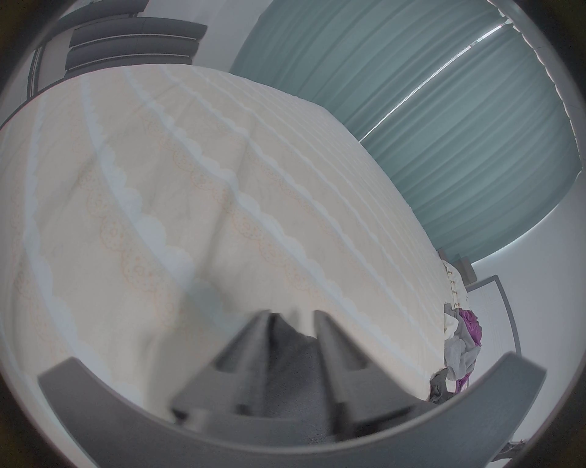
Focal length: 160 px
Seen from the camera, pixel (x=179, y=162) lies at a depth of 11.2 cm.
Seen from the camera, pixel (x=202, y=289) lies at a depth of 8.4 cm.
Seen from the camera, pixel (x=188, y=178) lies at a depth of 11.1 cm.
Seen from the camera, pixel (x=152, y=213) lies at a depth of 8.3 cm.
Seen from the camera, pixel (x=305, y=93) lies at a depth of 112.9 cm.
Seen from the camera, pixel (x=187, y=343) lies at a depth of 6.5 cm.
The camera is separated from pixel (x=257, y=182) by 15.4 cm.
The real-world distance between pixel (x=305, y=93) and pixel (x=188, y=178) is approximately 160.6 cm.
